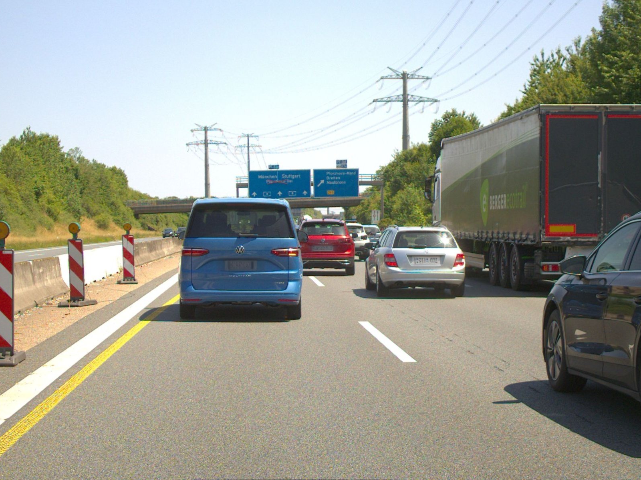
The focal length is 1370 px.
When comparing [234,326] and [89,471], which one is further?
[234,326]

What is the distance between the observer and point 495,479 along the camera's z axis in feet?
26.5

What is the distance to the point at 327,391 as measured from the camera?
12.3m

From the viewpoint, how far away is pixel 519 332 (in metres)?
18.8

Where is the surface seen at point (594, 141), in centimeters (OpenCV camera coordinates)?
(542, -193, 2726)

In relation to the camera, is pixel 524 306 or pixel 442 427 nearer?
pixel 442 427

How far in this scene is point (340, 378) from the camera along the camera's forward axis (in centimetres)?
1310

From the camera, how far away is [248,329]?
1918 centimetres

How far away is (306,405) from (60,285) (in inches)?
636

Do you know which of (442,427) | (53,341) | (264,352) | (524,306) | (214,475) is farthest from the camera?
(524,306)

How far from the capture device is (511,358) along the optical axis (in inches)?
599

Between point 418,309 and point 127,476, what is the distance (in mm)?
15380

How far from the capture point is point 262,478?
808 cm

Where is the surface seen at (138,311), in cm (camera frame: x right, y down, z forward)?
(-298, 116, 2246)

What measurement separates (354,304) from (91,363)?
1116 cm

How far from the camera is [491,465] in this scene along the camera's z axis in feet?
28.3

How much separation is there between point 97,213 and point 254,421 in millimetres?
14723

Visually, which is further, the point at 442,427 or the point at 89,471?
the point at 442,427

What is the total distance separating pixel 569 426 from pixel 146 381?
4339 mm

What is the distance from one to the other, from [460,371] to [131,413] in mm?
4280

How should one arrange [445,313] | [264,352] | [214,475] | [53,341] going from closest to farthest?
[214,475] → [264,352] → [53,341] → [445,313]

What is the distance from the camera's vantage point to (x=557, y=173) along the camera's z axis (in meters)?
27.3

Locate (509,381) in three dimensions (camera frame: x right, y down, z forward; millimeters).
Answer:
(1821, 1357, 13264)
